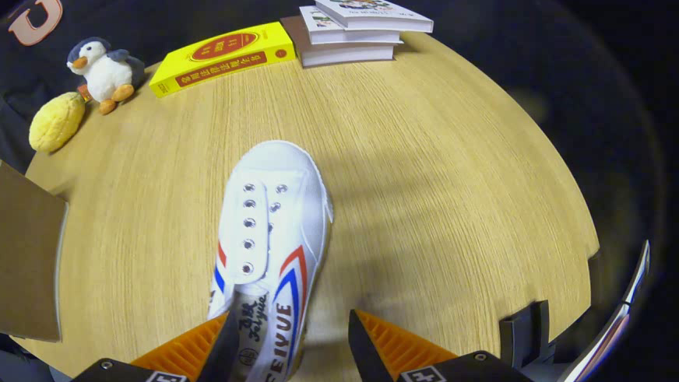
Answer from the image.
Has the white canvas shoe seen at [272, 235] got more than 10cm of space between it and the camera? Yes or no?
Yes
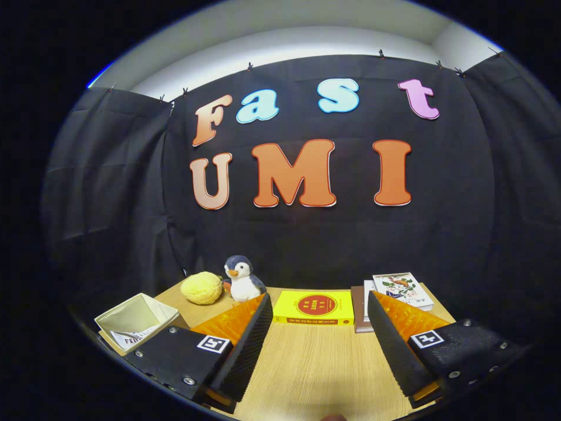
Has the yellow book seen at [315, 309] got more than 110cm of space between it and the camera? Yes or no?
No
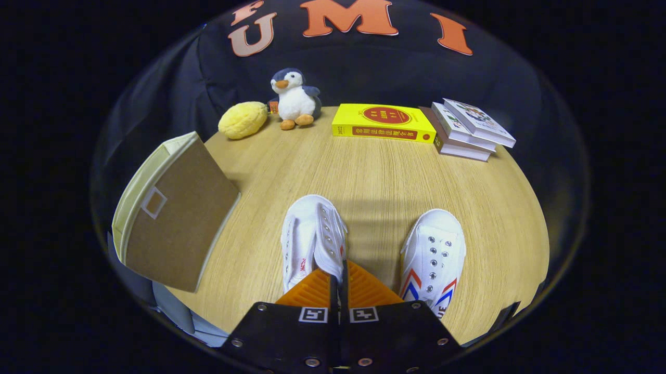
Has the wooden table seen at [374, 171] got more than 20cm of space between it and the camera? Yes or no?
Yes
